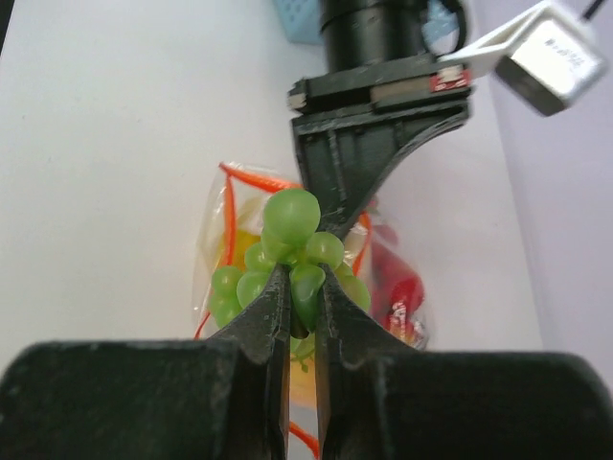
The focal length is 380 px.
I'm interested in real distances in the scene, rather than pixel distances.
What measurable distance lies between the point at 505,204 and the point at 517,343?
0.226m

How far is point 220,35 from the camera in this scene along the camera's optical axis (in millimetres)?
398

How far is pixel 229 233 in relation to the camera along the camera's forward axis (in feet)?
0.828

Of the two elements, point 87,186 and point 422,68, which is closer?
point 422,68

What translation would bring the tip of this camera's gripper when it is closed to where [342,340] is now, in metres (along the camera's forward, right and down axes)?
(-0.073, 0.009, 0.006)

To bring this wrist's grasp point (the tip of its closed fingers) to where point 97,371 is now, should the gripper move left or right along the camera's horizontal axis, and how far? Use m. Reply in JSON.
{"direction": "left", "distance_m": 0.017}

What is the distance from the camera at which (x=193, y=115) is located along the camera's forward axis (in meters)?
0.356

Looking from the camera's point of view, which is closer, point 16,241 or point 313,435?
point 16,241

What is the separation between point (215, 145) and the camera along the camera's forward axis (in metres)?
0.360

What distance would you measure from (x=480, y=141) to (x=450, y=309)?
1.045 ft

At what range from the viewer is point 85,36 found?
12.64 inches

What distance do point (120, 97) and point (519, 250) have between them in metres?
0.604

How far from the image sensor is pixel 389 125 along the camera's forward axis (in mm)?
210

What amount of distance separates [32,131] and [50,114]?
0.80 inches

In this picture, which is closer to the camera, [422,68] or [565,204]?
[422,68]

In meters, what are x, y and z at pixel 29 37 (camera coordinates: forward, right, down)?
(0.297, -0.224, -0.153)

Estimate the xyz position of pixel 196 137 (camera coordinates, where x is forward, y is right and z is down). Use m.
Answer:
(0.351, -0.106, -0.087)

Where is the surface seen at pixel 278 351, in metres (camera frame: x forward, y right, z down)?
(0.074, -0.006, 0.024)

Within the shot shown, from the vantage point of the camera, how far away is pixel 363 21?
0.658ft

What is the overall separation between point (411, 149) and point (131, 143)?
0.237m

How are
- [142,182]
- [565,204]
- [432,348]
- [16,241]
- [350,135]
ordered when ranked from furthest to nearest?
[565,204] > [432,348] > [142,182] > [16,241] > [350,135]

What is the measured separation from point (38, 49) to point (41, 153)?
0.091 m

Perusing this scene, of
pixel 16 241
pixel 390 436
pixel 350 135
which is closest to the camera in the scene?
pixel 390 436

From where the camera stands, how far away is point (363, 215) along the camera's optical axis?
0.286 meters

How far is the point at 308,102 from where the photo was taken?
0.208 meters

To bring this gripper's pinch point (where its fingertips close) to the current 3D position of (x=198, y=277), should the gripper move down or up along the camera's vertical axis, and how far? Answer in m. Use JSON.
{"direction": "down", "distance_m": 0.024}

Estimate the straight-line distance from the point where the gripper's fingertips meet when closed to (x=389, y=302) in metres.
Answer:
0.177
